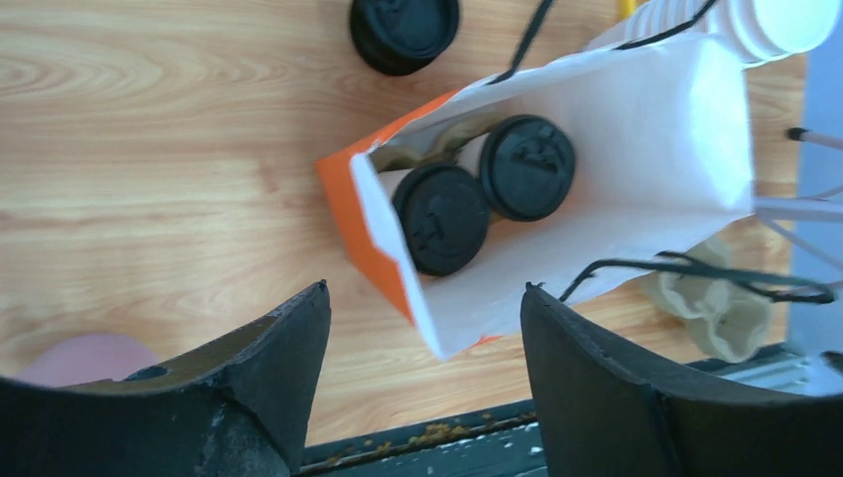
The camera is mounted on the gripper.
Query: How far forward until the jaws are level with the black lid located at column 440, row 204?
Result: about 144mm
